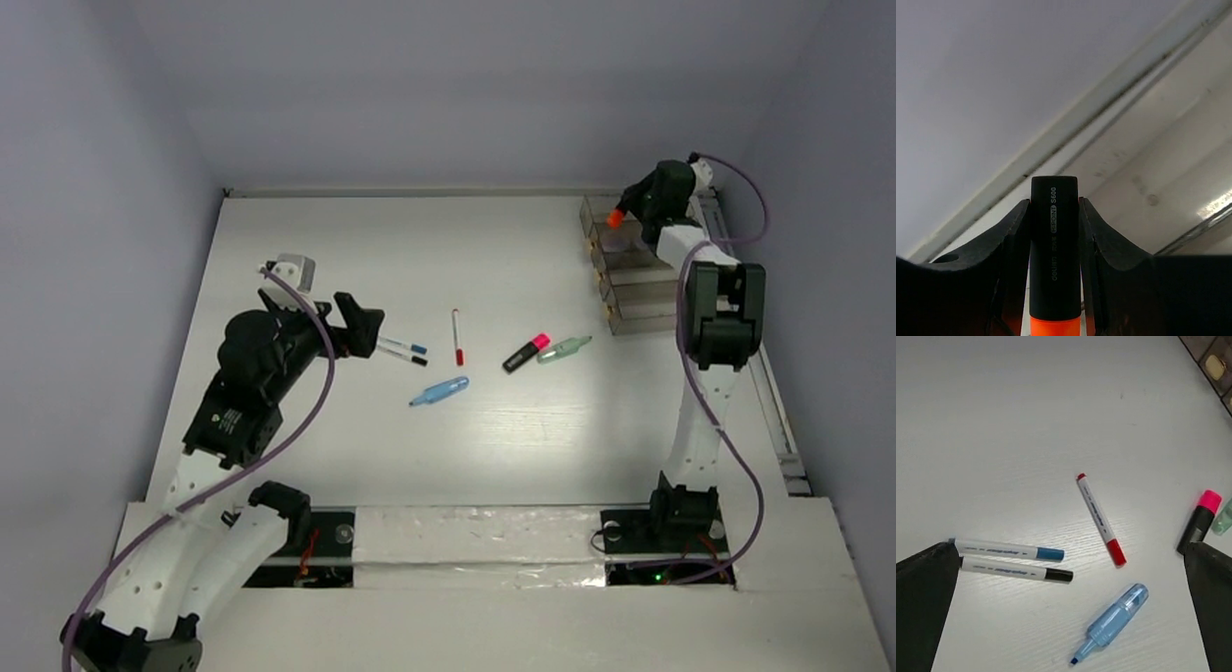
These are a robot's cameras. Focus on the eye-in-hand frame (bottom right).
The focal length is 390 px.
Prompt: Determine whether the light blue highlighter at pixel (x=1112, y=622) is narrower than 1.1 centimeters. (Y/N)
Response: N.

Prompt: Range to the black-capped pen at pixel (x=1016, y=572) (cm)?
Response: About 39.9 centimeters.

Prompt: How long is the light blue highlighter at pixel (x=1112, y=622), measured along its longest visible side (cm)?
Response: About 11.5 centimeters.

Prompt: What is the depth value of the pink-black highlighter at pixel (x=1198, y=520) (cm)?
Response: About 49.0 centimeters.

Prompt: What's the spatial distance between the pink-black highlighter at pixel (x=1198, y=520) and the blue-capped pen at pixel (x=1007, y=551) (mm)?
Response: About 244 millimeters.

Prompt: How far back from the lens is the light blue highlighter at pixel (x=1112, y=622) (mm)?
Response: About 397 millimeters.

